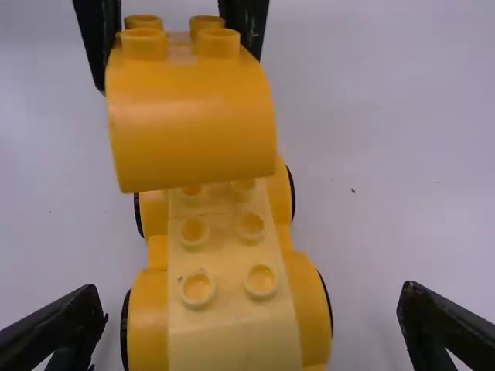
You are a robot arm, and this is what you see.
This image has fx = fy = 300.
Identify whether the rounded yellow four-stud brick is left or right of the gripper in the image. left
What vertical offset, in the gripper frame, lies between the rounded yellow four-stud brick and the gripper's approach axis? up 6.0 cm
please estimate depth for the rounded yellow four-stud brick 5.8 cm
